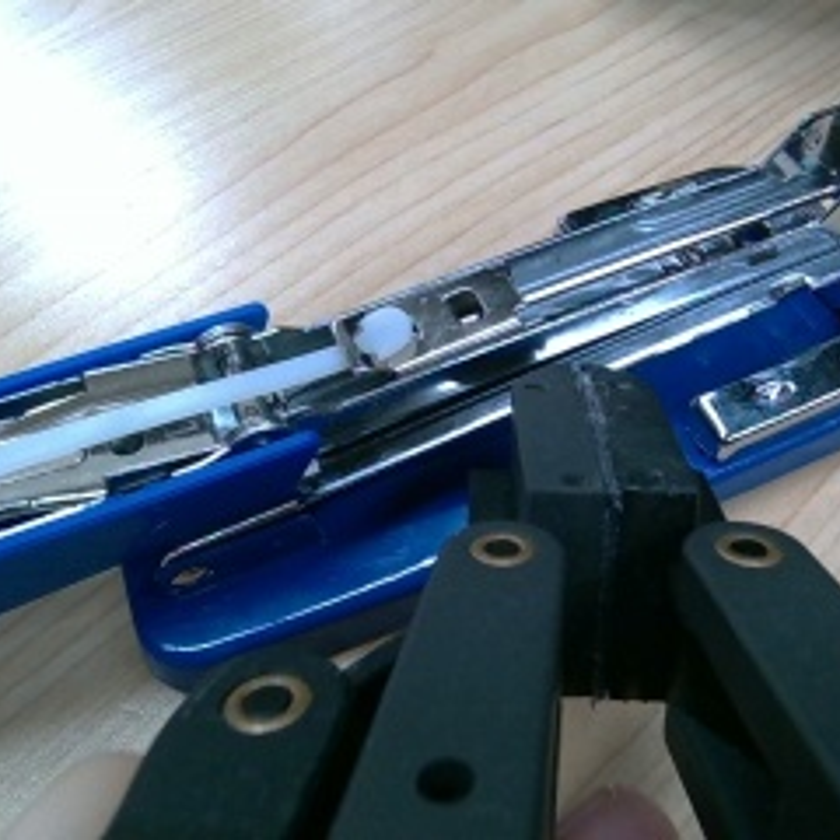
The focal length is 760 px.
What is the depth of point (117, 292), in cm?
14.8
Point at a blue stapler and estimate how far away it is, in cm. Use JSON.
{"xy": [239, 456], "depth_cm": 9.0}
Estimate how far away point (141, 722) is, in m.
0.103
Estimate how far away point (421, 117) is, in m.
0.181
